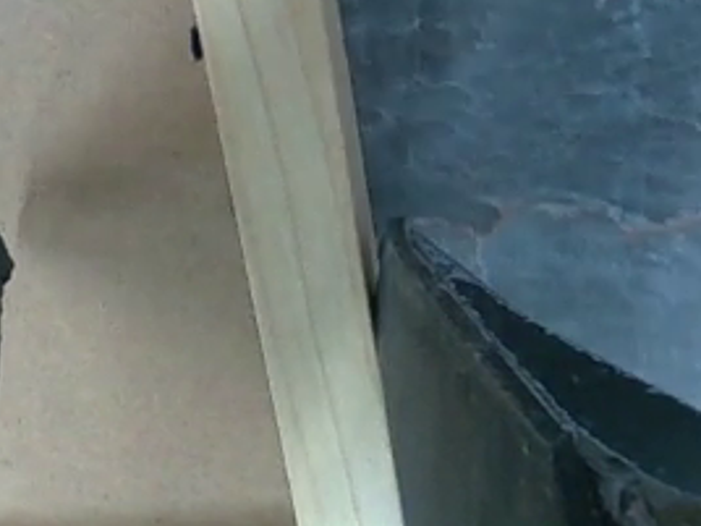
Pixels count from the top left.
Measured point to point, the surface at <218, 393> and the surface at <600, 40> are 2.9 inches apart.
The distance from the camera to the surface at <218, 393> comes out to 6.8 inches.
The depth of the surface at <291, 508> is 7.1 inches.
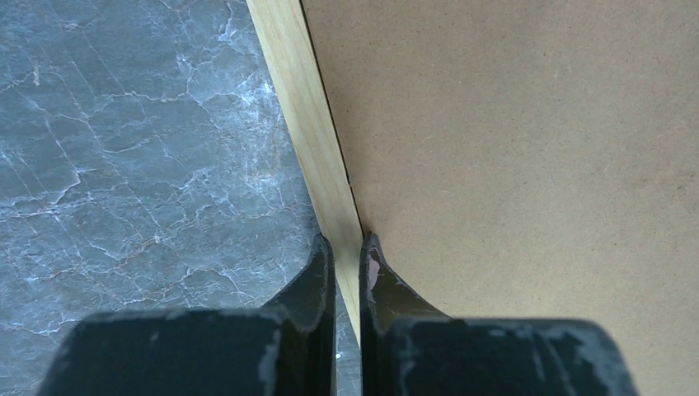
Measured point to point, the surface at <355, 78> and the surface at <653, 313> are 7.6 inches apart.
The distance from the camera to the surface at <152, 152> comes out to 5.4 inches.
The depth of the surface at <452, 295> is 6.8 inches.
